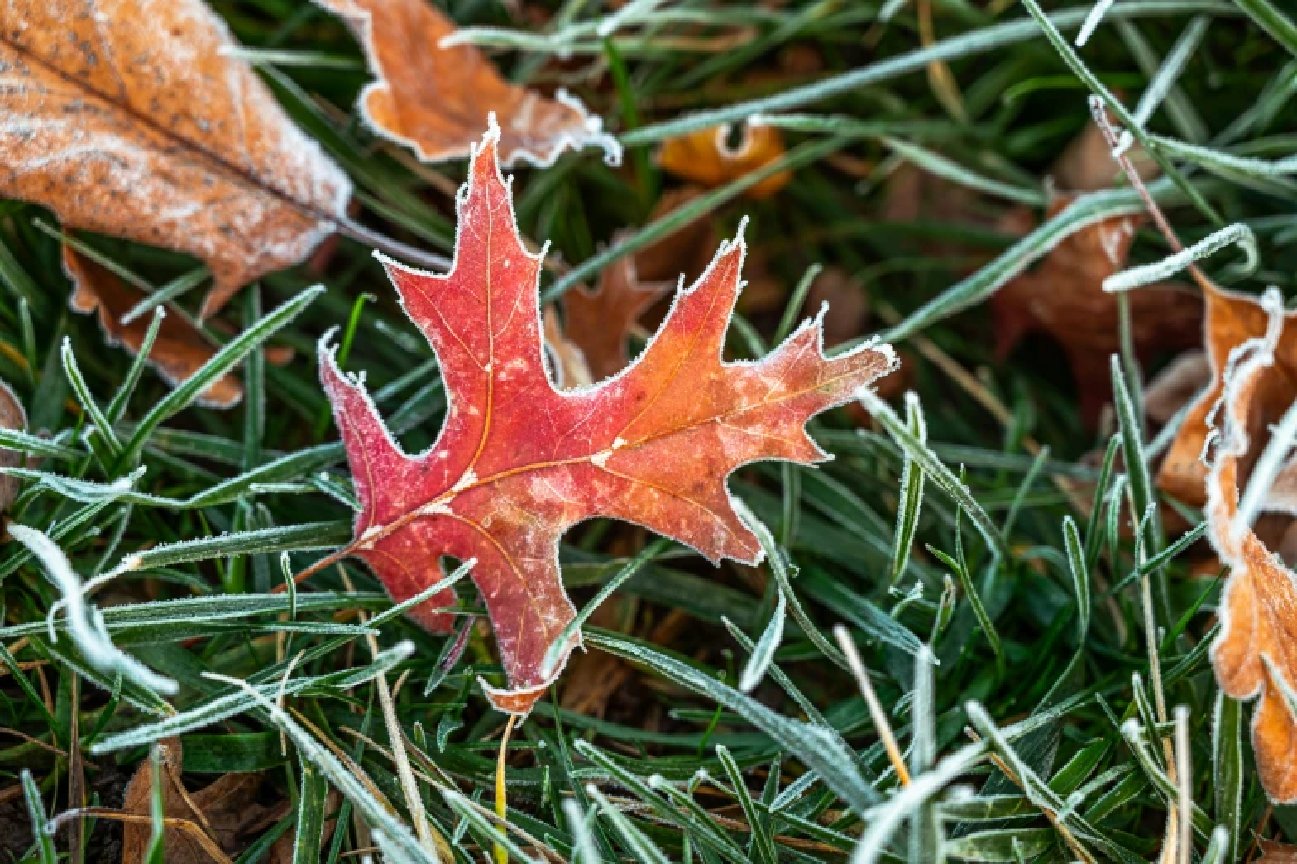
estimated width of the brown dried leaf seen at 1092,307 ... 3.8 cm
